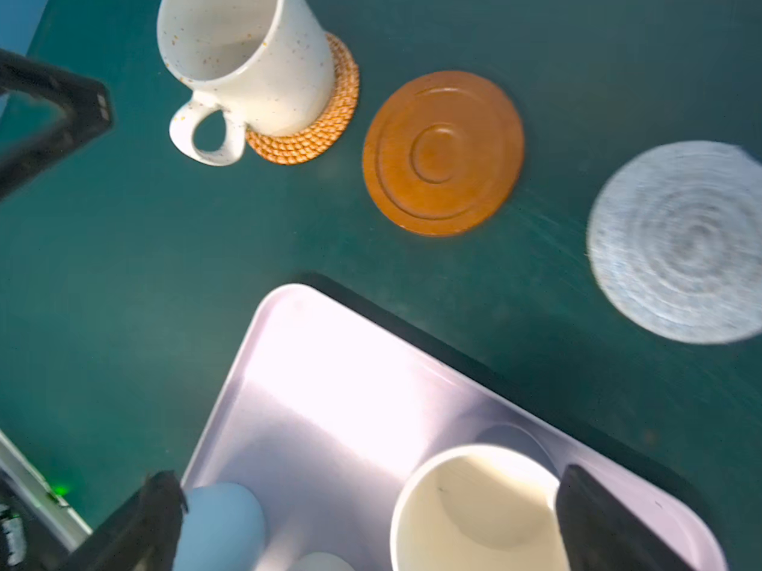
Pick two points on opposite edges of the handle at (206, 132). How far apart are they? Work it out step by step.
Real size ≈ 4.9 cm
Edge pixels: (180, 109), (238, 159)
Size in pixels = √((238 - 180)² + (159 - 109)²) = 77 px
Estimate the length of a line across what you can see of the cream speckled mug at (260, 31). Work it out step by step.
Real size ≈ 8.9 cm
Edge pixels: (172, 73), (309, 9)
Size in pixels = √((309 - 172)² + (73 - 9)²) = 151 px
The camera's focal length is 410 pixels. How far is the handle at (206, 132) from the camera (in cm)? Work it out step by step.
Depth = focal length · real size / size in pixels = 410 · 4.9 / 77 = 26.1 cm
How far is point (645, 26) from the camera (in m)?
0.256
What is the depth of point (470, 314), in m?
0.270
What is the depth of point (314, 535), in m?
0.286
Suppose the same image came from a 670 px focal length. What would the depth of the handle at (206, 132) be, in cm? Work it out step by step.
Depth = focal length · real size / size in pixels = 670 · 4.9 / 77 = 42.6 cm
